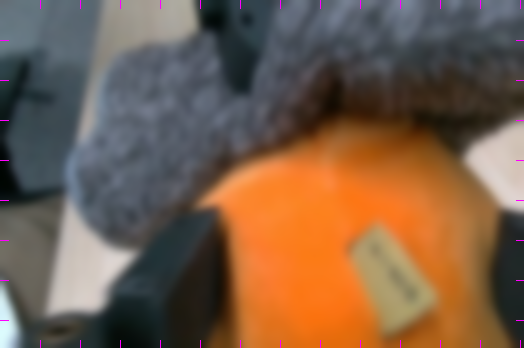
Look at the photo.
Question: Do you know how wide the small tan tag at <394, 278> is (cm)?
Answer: 1.1 centimetres

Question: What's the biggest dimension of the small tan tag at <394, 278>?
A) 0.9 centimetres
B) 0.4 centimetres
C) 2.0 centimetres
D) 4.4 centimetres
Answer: C

